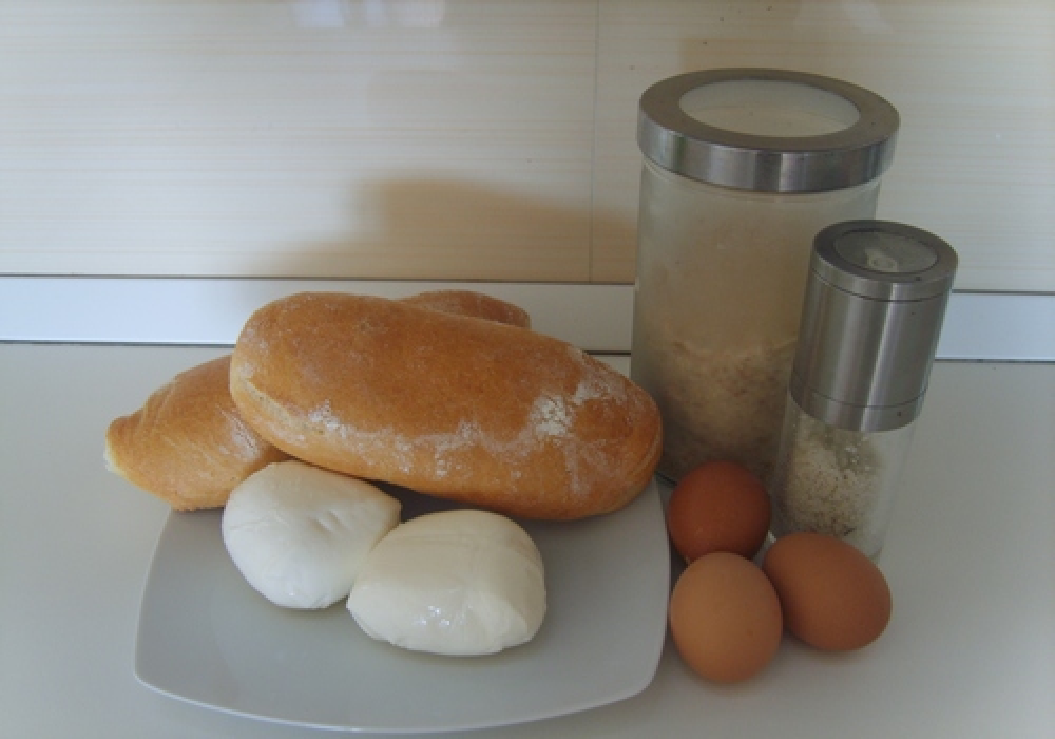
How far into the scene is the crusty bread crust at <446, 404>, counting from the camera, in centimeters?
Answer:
59.6 centimeters
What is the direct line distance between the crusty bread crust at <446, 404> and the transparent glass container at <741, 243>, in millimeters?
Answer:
141 millimeters
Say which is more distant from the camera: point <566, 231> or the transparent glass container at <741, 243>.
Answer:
Point <566, 231>
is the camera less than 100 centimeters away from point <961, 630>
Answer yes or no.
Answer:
Yes
